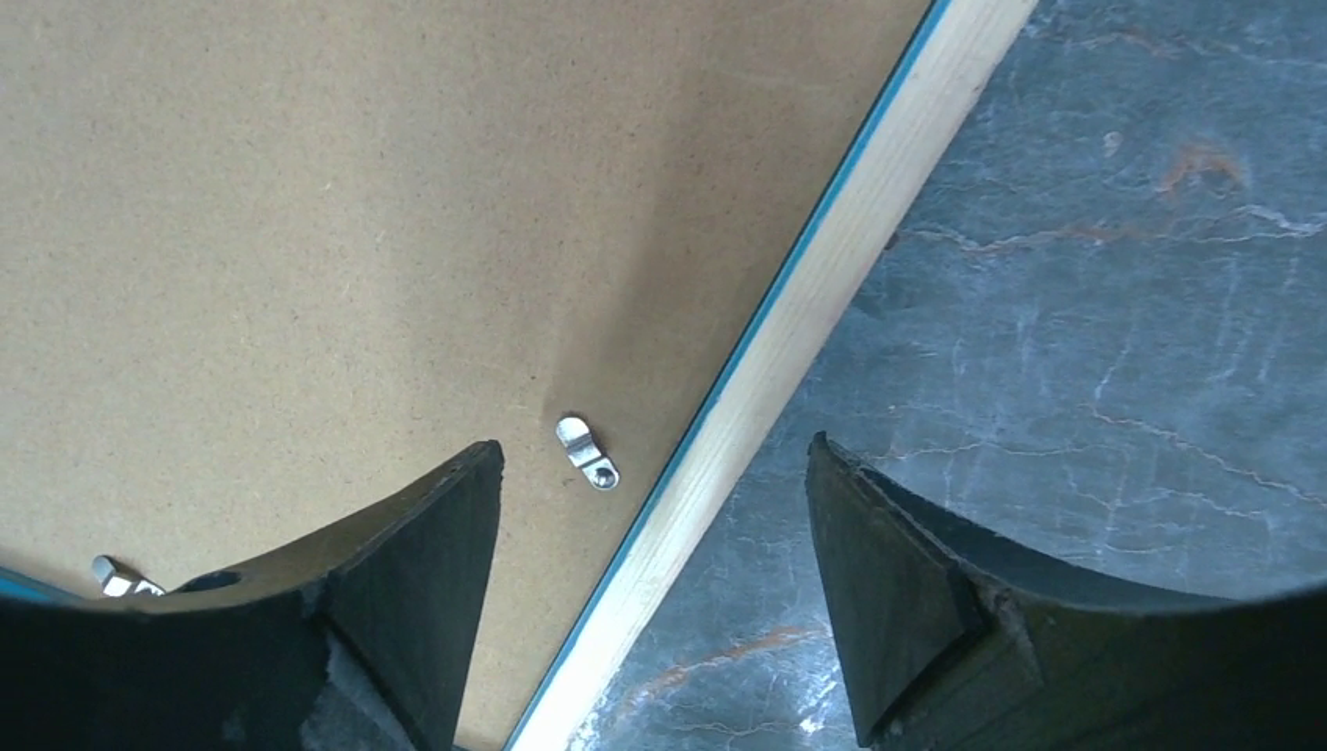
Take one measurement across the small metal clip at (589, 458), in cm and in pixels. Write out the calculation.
True size ≈ 2.4 cm
Endpoints: (562, 418), (610, 489)
Size in the image = √((610 - 562)² + (489 - 418)²) = 86 px
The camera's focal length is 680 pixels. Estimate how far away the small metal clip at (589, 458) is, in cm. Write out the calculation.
Distance from the camera = focal length × true size / size in the image = 680 × 2.4 / 86 = 19.0 cm
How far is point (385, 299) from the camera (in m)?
0.163
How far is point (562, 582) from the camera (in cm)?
19.3
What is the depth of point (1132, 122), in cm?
15.0
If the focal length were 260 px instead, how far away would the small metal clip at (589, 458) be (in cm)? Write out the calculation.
Distance from the camera = focal length × true size / size in the image = 260 × 2.4 / 86 = 7.3 cm
